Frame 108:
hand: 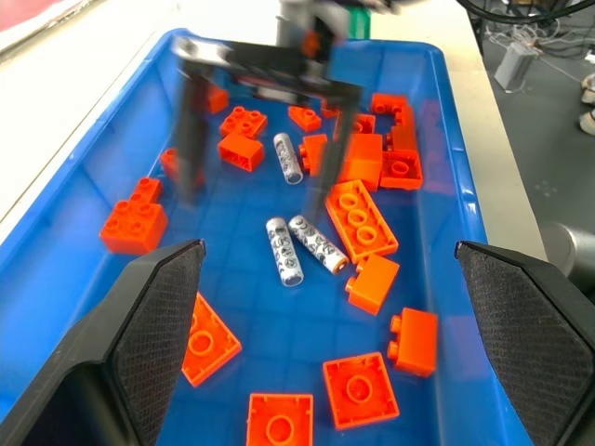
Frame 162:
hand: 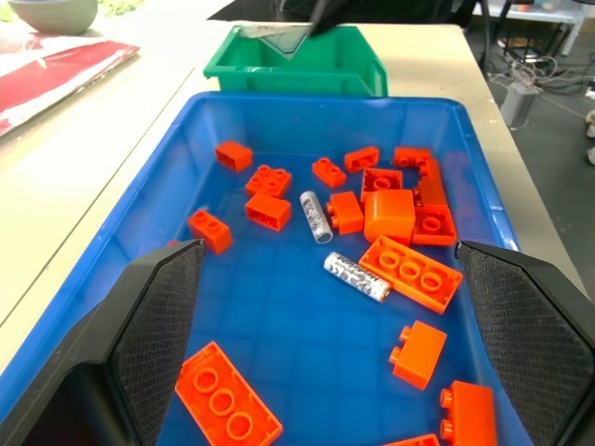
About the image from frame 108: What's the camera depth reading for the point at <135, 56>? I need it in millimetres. 402 millimetres
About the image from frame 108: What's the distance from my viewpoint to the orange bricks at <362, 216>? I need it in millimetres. 233 millimetres
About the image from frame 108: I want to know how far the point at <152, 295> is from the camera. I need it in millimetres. 68 millimetres
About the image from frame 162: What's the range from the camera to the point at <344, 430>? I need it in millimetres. 177 millimetres
